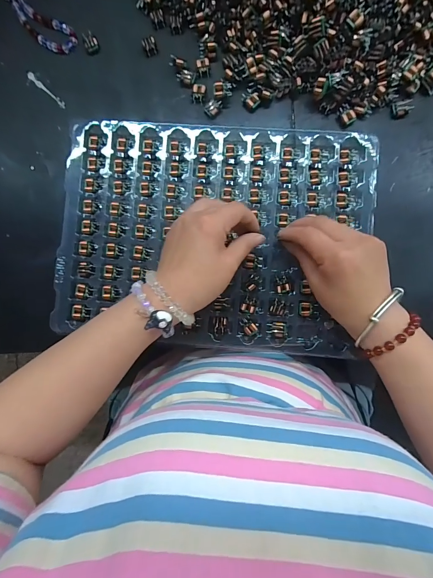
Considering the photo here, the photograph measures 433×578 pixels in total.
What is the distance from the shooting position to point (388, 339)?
9.96 inches

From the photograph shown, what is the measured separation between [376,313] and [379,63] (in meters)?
0.269

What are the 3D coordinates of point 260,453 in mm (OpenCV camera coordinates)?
(23, 86, 154)

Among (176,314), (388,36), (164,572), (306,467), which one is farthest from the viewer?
(388,36)

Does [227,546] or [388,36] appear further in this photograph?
[388,36]

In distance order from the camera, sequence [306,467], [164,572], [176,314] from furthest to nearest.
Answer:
[176,314]
[306,467]
[164,572]

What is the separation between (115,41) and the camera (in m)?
0.338

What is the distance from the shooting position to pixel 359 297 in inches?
9.68

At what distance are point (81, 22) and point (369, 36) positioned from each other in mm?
315

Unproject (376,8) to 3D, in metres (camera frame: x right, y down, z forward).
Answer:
(0.159, -0.277, 0.291)

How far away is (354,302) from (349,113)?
216mm

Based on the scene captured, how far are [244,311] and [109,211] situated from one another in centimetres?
18.5

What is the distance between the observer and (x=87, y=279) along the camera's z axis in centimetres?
32.3

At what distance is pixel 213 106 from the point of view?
0.325 m

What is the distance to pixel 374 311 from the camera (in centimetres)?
24.7

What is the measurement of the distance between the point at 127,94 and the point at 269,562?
0.419m

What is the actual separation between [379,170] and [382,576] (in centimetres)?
33.9

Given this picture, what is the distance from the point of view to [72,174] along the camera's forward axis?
0.323 metres

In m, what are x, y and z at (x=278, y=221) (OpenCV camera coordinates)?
(0.068, -0.073, 0.319)

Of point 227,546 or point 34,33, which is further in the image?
point 34,33

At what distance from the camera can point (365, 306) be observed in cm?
24.8

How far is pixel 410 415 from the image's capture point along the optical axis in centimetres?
26.4

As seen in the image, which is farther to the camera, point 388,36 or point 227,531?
point 388,36
